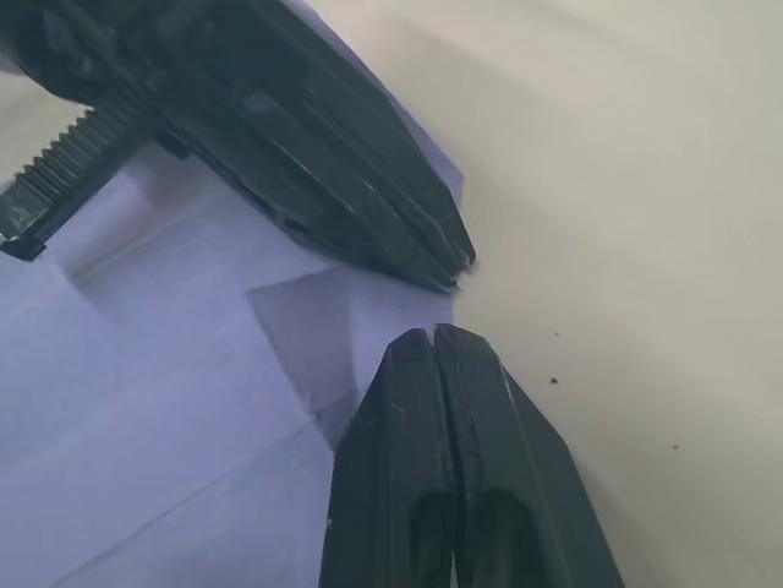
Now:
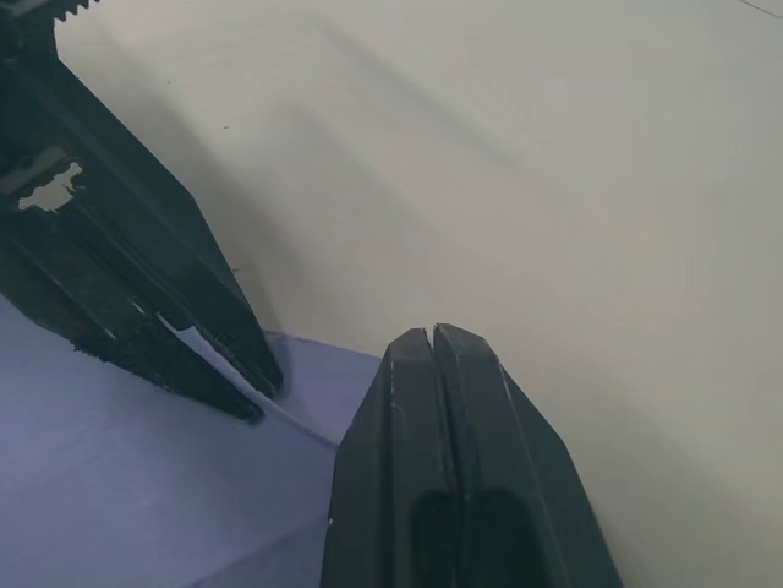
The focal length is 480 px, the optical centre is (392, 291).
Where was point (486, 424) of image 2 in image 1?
on the gripper
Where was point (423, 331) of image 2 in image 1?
on the gripper
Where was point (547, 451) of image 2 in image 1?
on the gripper
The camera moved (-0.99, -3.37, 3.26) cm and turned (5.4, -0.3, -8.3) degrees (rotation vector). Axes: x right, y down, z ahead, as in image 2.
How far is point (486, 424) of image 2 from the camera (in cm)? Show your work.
Match in image 1: it moves with the camera, so can't triangulate
Depth by eye ≈ 6.5 cm
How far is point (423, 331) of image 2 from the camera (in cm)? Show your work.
Match in image 1: it moves with the camera, so can't triangulate
Depth by eye ≈ 9.2 cm
